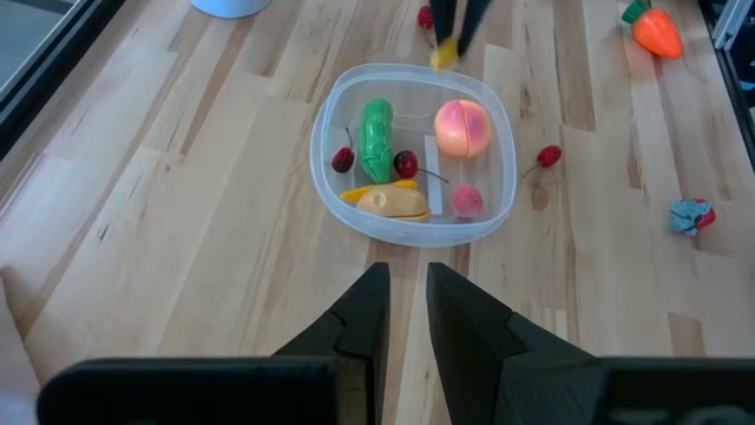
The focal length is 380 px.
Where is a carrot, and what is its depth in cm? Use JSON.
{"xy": [654, 28], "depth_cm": 47.8}
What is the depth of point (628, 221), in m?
0.369
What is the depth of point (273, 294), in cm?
29.6
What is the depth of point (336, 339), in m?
0.063
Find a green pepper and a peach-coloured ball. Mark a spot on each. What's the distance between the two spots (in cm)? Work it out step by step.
Green pepper: pixel (375, 155), depth ≈ 32.7 cm
Peach-coloured ball: pixel (463, 122), depth ≈ 33.7 cm
Gap across the image ≈ 8.3 cm
Depth gap = 33.7 - 32.7 = 1.0 cm
Straight-line distance = √(gap across the image² + depth gap²) = √(8.3² + 1.0²) = 8.4 cm
